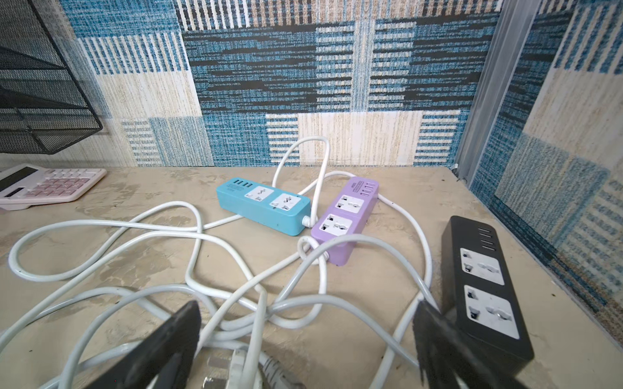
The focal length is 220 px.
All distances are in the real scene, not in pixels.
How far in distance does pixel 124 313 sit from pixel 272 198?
20.4 cm

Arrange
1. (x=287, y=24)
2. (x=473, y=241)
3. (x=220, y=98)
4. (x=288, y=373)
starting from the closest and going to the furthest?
(x=288, y=373), (x=473, y=241), (x=287, y=24), (x=220, y=98)

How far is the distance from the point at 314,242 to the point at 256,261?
0.347 feet

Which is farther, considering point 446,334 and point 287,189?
point 287,189

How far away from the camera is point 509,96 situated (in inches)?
14.76

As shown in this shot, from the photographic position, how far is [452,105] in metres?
0.429

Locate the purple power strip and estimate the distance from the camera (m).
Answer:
(347, 216), 0.298 m

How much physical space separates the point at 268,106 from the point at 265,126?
0.137 feet

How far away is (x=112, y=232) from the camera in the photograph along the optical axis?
33.8 cm

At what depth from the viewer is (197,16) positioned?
39.8 centimetres

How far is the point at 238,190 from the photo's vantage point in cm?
34.9

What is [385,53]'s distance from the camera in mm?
396

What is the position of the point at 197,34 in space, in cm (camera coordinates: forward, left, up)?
(41.2, 20.8, 27.8)

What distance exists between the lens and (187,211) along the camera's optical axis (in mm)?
377

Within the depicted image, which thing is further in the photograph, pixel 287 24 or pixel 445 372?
pixel 287 24

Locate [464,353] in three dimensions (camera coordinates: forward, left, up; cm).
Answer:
(6.8, -4.9, -4.7)

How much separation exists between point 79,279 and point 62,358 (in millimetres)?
81

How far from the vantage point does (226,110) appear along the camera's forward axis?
474 mm
